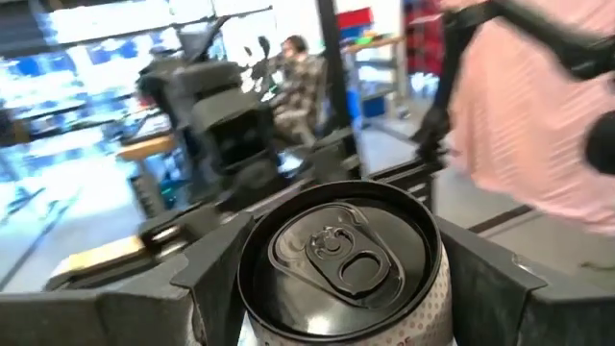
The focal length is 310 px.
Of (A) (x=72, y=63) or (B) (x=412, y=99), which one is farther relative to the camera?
(B) (x=412, y=99)

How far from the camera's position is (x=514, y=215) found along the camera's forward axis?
2.272 meters

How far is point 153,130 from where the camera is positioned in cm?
224.8

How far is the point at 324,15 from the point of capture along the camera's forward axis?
0.655m

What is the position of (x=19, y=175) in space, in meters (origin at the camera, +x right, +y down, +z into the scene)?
(-3.701, -0.016, 3.920)

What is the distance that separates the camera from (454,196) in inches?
105.70

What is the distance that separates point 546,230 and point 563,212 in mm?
209

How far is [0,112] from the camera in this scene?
3.448m

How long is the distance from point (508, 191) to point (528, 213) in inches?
10.75

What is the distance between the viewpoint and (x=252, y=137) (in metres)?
0.267

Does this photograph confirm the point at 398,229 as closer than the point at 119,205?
Yes

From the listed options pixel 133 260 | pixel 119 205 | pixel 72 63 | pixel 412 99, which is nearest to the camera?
pixel 133 260

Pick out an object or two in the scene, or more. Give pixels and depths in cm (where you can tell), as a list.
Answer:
- drink can [341, 254]: 8.4 cm
- seated person [299, 77]

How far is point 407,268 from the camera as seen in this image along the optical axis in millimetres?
78

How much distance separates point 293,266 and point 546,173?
2661mm

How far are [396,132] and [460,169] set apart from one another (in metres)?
1.284

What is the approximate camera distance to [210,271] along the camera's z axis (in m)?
0.064

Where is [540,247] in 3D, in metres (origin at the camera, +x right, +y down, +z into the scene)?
(1.439, 0.443, 1.924)
